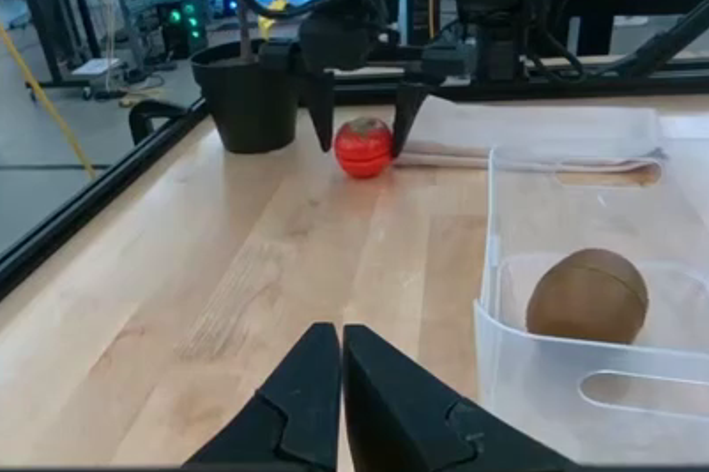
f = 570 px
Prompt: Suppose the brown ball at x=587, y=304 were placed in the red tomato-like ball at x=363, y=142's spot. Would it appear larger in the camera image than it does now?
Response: no

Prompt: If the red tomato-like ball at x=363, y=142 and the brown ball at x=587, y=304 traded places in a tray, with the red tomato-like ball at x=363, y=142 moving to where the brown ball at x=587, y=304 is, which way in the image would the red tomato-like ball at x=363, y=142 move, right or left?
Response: right

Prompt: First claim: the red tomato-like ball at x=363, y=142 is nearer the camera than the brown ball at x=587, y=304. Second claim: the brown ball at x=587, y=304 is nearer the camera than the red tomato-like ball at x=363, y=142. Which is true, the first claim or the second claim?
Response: the second claim

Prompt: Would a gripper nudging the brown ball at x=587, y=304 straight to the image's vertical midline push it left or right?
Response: left

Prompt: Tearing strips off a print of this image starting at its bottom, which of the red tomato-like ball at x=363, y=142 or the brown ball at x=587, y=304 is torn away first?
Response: the brown ball

